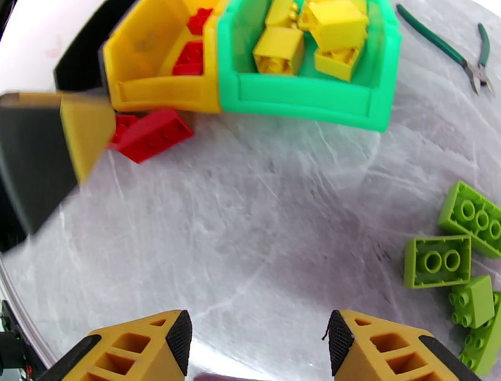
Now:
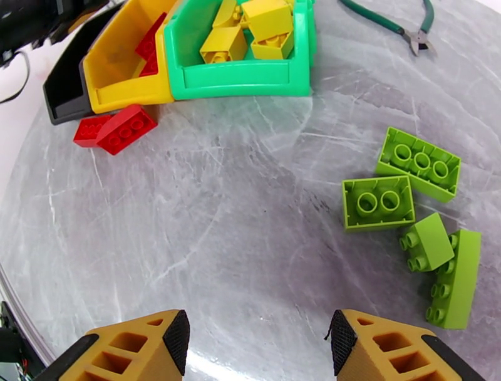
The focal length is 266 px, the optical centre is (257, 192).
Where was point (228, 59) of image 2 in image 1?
[286, 69]
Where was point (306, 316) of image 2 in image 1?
hidden
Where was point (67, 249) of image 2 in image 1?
[80, 264]
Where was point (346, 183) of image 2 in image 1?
[417, 242]
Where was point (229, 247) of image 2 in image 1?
[283, 293]
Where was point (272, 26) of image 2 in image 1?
[342, 38]
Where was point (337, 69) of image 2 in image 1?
[404, 98]
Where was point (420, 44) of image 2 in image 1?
[481, 82]
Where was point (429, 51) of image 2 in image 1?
[488, 90]
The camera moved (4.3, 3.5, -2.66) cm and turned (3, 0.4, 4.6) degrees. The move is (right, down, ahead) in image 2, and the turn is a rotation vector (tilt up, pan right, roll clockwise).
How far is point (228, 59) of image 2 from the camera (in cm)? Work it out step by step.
In image 1: (286, 69)
Lens distortion: too large to triangulate
Estimated depth ≈ 23.7 cm
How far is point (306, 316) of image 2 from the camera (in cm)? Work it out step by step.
In image 1: hidden, so can't triangulate
Estimated depth ≈ 16.5 cm
